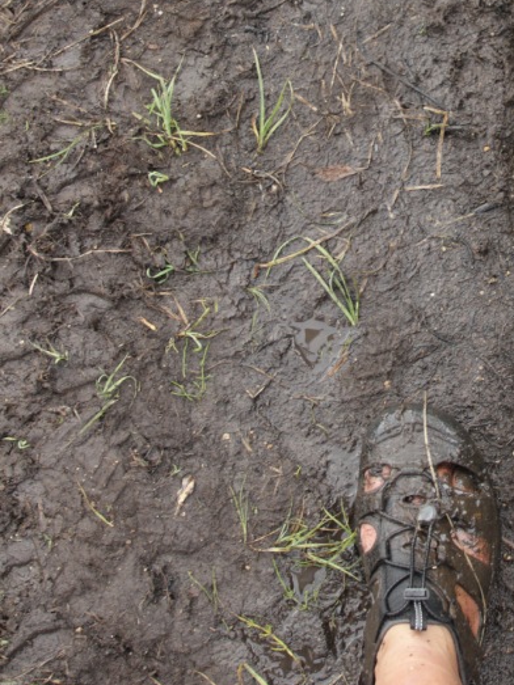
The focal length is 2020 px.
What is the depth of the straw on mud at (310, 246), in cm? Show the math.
Edge pixels: (255, 274), (352, 222)
Physical span ≈ 8.9 cm
Span in the image = √((352 − 255)² + (274 − 222)²) = 110 px
Distance = focal length × physical span / span in the image = 2020 × 8.9 / 110 = 163.4 cm
